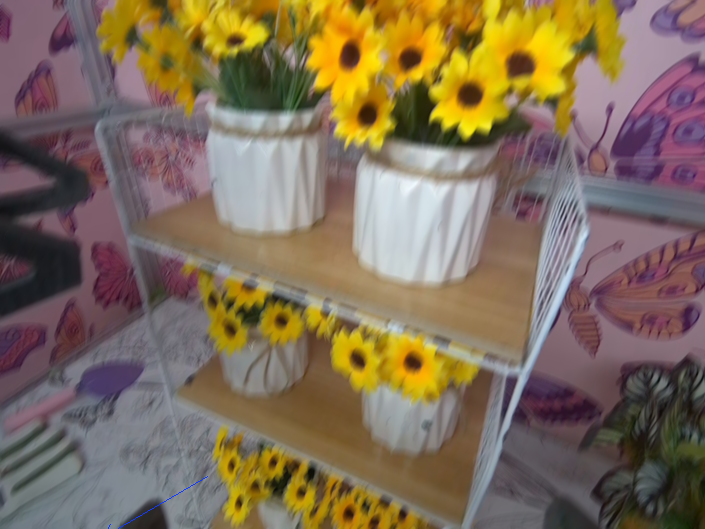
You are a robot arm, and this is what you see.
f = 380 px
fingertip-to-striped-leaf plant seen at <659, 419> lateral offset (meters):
right by 0.295
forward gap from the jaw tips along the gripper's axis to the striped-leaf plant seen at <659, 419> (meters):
0.229
